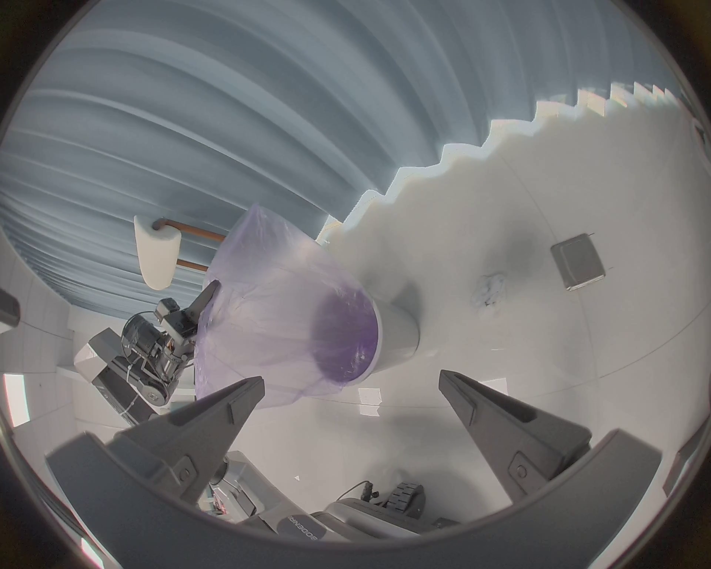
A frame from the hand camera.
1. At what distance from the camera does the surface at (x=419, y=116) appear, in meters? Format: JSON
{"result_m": 0.419}
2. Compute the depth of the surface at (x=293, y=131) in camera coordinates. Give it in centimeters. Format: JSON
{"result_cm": 46.2}
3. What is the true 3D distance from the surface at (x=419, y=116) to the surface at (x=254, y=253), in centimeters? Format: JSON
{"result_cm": 56.7}
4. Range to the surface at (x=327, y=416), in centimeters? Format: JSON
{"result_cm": 67.3}
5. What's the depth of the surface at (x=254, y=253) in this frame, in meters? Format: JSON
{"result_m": 0.292}
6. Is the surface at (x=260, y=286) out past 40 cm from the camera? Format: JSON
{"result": false}
